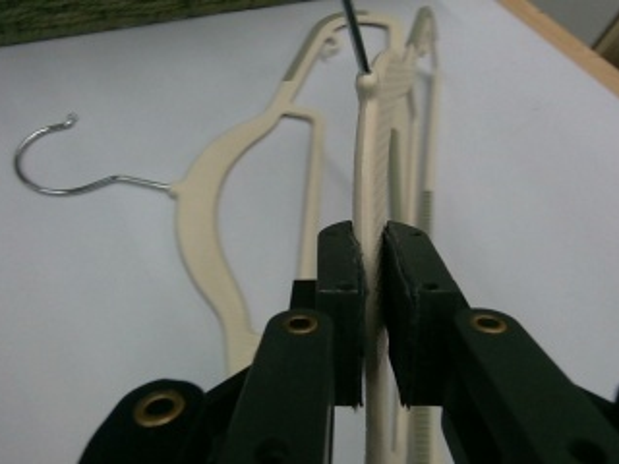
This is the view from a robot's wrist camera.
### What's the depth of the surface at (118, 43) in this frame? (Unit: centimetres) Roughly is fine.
27 centimetres

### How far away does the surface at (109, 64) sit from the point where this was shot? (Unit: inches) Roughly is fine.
10 inches

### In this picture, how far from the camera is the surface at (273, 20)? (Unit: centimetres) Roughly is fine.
32 centimetres

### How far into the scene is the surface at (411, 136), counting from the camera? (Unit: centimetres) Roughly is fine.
27 centimetres

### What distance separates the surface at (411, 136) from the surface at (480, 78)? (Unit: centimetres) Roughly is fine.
11 centimetres

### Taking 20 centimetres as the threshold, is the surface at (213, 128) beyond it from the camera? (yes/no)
yes

